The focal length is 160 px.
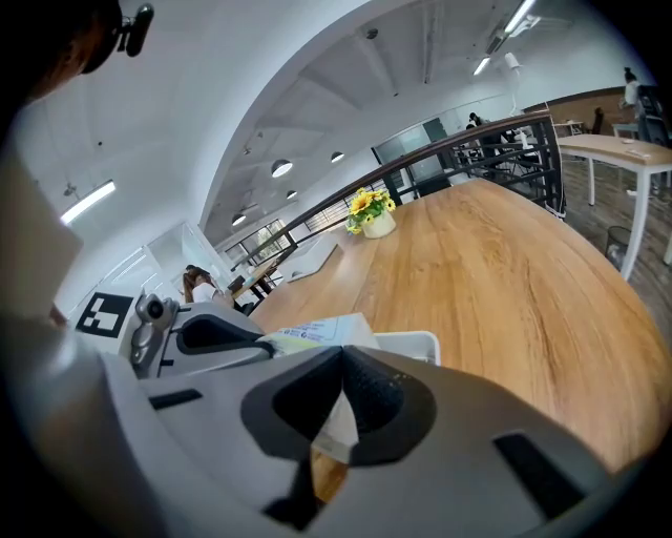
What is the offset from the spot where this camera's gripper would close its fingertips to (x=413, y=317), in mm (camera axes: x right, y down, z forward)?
(118, 25, 117)

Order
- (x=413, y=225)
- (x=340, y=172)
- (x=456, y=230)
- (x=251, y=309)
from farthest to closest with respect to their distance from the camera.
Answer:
1. (x=340, y=172)
2. (x=251, y=309)
3. (x=413, y=225)
4. (x=456, y=230)

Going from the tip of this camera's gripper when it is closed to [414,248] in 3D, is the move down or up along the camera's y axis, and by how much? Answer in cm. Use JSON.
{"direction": "up", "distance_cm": 10.0}

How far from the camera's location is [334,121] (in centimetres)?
369.1

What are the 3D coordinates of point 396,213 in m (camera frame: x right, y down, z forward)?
(0.263, -0.250, 0.702)

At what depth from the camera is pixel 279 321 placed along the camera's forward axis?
1.445 ft

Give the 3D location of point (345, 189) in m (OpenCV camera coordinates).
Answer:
(0.043, -0.614, 1.183)

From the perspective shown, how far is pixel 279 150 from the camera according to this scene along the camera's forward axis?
382.3 cm

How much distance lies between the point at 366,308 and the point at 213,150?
250.2 cm

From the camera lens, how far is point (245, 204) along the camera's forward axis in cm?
453.1

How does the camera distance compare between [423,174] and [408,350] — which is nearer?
[408,350]

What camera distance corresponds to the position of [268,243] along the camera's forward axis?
1.969m

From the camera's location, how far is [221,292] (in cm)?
109.8

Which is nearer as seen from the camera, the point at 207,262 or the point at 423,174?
the point at 207,262

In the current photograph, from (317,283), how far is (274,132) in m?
4.533

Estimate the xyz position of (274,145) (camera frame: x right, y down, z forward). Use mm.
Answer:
(-1798, -3314, 3513)

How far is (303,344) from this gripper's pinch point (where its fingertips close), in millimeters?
25

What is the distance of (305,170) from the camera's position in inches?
199.82

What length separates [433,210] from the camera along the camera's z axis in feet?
1.683

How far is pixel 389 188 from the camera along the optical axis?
1.062 meters

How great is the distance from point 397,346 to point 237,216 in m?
5.670

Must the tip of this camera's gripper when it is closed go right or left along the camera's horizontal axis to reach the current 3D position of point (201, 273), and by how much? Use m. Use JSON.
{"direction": "left", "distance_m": 1.221}

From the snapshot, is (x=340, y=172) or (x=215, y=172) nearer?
(x=215, y=172)

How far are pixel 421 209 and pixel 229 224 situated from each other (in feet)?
18.482

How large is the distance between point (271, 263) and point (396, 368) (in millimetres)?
1762

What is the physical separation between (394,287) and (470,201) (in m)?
0.428

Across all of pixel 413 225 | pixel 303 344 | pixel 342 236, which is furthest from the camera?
pixel 342 236
